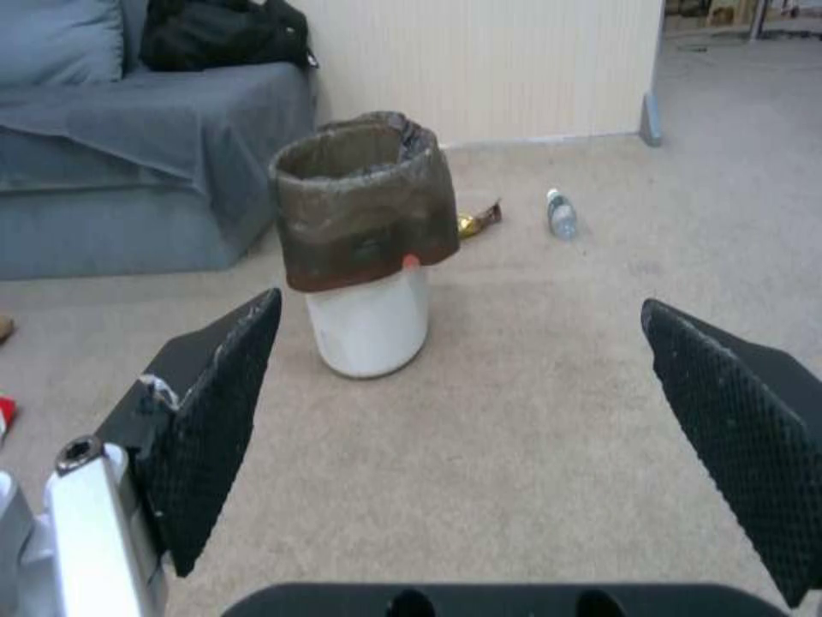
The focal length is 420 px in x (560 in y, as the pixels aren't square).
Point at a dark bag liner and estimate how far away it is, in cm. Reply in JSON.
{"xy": [364, 187], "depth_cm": 55.2}
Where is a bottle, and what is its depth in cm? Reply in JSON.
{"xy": [561, 211], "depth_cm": 96.0}
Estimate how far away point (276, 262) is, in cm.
104.4
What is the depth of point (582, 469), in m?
0.516
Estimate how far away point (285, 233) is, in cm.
59.6
